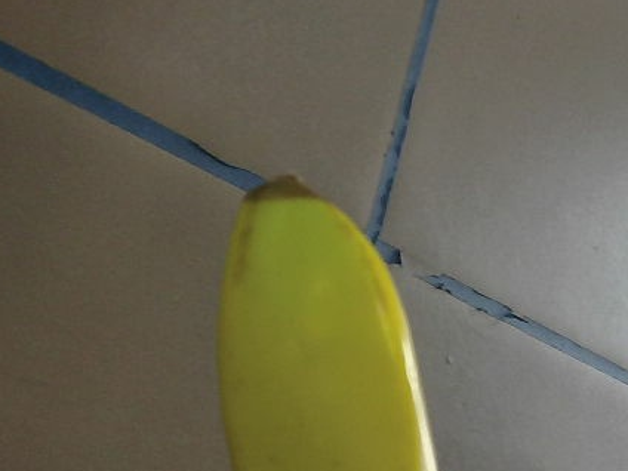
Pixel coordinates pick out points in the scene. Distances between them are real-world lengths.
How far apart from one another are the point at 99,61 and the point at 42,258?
8.5 centimetres

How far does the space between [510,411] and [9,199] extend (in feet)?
1.060

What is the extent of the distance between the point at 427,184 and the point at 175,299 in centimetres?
16.8

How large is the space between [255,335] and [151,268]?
192mm

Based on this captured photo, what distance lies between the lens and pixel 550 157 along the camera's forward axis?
0.468 m

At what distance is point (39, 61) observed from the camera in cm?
27.0

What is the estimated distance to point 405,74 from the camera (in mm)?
388

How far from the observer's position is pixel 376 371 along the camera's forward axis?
0.112 metres

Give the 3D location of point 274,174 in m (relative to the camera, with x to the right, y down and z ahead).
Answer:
(-0.019, -0.030, 0.335)

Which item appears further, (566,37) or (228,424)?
(566,37)

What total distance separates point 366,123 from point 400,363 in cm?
26.8

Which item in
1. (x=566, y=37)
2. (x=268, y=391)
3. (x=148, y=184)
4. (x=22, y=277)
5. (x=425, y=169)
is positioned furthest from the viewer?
(x=566, y=37)

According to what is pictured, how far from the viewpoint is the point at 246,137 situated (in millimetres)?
326

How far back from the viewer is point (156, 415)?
0.296 metres

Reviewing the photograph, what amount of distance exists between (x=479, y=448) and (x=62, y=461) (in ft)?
0.826

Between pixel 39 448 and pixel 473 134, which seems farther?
pixel 473 134

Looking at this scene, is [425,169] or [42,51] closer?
[42,51]

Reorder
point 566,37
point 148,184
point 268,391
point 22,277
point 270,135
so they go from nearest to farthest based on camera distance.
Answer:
point 268,391, point 22,277, point 148,184, point 270,135, point 566,37

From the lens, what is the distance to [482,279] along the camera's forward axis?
0.424 m

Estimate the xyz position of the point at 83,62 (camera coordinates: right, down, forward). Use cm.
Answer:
(-9.4, -7.1, 28.0)

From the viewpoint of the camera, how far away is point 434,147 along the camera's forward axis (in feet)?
1.319

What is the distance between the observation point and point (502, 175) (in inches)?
17.25

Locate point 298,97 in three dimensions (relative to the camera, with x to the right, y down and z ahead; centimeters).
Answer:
(-0.8, -6.9, 34.4)
